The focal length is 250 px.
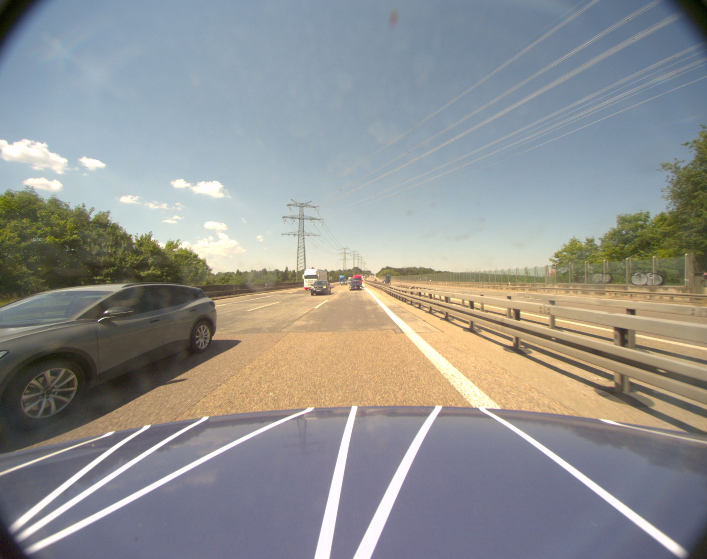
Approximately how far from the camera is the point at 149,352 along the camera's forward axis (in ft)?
13.7

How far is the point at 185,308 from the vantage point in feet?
17.4

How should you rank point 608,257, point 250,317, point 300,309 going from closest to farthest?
point 250,317
point 300,309
point 608,257

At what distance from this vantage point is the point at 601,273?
25.4m

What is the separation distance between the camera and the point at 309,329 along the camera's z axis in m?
8.63

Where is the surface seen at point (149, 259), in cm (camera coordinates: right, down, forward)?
(-1885, -204, 2278)

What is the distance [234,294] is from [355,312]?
24748 millimetres

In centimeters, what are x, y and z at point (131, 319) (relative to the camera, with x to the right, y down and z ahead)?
(-335, 56, 373)

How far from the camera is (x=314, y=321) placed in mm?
10117

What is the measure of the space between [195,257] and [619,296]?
44604 mm

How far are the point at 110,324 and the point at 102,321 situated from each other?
0.35 ft

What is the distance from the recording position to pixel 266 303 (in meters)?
19.6

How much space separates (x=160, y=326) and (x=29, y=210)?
86.2 feet

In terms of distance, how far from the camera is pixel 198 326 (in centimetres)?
544

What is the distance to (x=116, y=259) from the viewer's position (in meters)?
20.6

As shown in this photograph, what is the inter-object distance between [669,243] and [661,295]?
4.92 m

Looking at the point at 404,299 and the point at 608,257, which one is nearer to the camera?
the point at 404,299

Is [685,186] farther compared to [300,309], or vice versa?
[685,186]

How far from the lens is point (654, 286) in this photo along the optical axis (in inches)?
821

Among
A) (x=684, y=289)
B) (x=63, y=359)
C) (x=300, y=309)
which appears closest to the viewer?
(x=63, y=359)

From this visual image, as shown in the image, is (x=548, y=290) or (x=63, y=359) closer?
(x=63, y=359)

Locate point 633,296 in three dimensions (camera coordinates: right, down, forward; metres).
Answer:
(24.99, 1.24, 22.26)

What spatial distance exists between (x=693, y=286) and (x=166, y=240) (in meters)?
46.1
